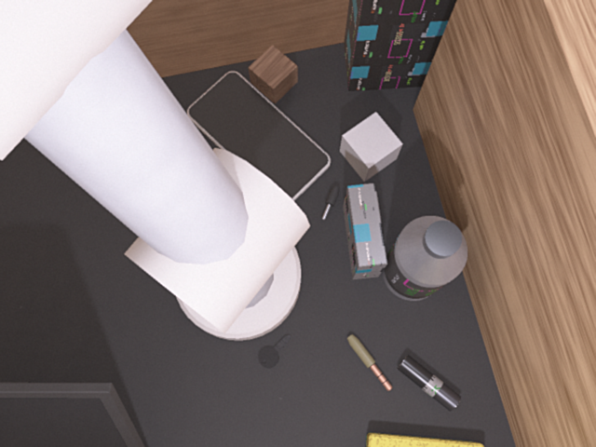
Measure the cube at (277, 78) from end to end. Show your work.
Real size: about 5.0 cm
Edges: (257, 58), (289, 90)
Size in pixels = sqrt((289 - 257)^2 + (90 - 58)^2) = 45 px
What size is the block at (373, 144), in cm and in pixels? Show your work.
Real size: about 5.5 cm
Edges: (349, 162), (391, 131)
Size in pixels = sqrt((391 - 349)^2 + (162 - 131)^2) = 52 px
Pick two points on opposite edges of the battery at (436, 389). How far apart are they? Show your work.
Real size: about 6.7 cm
Edges: (401, 361), (456, 405)
Size in pixels = sqrt((456 - 401)^2 + (405 - 361)^2) = 70 px
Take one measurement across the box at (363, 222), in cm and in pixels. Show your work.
Real size: about 9.5 cm
Edges: (358, 184), (370, 276)
Size in pixels = sqrt((370 - 358)^2 + (276 - 184)^2) = 93 px
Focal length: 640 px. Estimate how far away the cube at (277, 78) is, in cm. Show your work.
Distance from the camera = focal length * real size / size in pixels = 640 * 5.0 / 45 = 71.1 cm
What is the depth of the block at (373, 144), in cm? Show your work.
Distance from the camera = focal length * real size / size in pixels = 640 * 5.5 / 52 = 67.7 cm
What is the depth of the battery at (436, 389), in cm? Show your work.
Distance from the camera = focal length * real size / size in pixels = 640 * 6.7 / 70 = 61.3 cm
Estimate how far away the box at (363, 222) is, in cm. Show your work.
Distance from the camera = focal length * real size / size in pixels = 640 * 9.5 / 93 = 65.4 cm
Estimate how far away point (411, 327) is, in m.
0.653
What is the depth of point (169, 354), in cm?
64.7
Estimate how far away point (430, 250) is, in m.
0.519
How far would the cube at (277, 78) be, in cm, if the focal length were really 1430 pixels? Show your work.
Distance from the camera = focal length * real size / size in pixels = 1430 * 5.0 / 45 = 158.9 cm
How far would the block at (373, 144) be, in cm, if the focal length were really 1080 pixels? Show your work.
Distance from the camera = focal length * real size / size in pixels = 1080 * 5.5 / 52 = 114.2 cm
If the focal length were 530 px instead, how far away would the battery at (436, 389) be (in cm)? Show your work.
Distance from the camera = focal length * real size / size in pixels = 530 * 6.7 / 70 = 50.7 cm
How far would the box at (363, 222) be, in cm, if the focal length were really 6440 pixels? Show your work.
Distance from the camera = focal length * real size / size in pixels = 6440 * 9.5 / 93 = 657.8 cm
